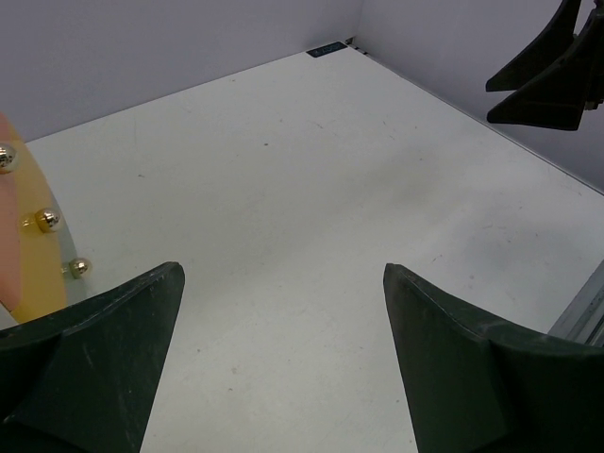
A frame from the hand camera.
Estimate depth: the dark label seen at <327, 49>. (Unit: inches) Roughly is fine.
34 in
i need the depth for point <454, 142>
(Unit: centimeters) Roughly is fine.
67 cm
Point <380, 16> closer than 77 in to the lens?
Yes
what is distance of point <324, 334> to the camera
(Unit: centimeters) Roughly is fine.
43 cm
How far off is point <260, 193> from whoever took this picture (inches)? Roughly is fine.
22 in
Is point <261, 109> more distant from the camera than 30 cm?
Yes
